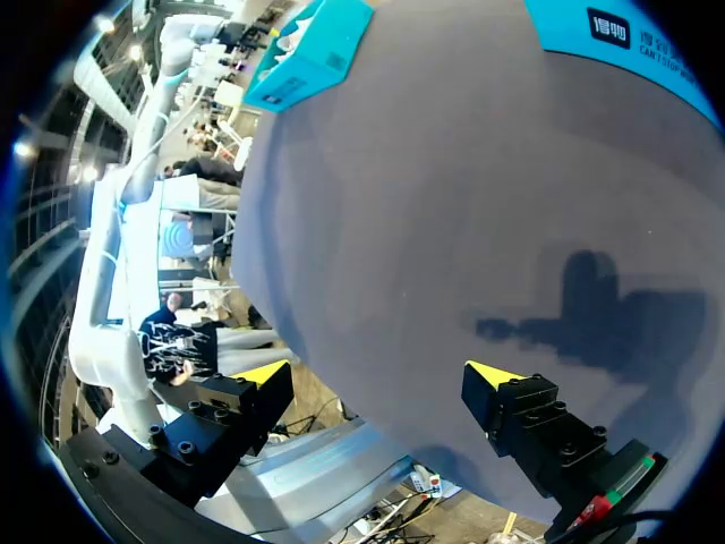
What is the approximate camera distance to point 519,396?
2.45 inches

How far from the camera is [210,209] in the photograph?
2.15 meters

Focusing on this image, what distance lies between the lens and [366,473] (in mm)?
523

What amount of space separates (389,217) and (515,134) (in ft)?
0.68

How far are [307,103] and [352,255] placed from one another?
1.508 feet

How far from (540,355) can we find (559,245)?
11.6cm

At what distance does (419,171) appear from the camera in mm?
292

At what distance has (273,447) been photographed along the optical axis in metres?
0.57

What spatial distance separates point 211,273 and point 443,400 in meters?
4.70

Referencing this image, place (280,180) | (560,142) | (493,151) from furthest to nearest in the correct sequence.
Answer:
(280,180) → (493,151) → (560,142)

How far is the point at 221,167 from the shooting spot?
91.54 inches

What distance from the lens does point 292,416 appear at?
7.534 feet

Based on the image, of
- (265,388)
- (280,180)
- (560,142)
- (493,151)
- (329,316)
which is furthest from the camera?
(280,180)

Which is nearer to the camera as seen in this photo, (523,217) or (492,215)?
(523,217)

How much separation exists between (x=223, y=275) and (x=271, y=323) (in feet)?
12.59

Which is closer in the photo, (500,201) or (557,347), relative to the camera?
(557,347)

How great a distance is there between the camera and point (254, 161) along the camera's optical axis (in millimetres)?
725

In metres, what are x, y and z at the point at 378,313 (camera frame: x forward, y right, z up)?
(0.347, 0.000, -0.051)

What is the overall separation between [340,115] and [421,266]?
14.02 inches

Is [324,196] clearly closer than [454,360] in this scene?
No

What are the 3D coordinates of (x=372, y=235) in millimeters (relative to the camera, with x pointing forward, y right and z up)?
(351, -10, 65)

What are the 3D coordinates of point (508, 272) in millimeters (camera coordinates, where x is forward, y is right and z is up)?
(227, 137, 6)

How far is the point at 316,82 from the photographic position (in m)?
0.40
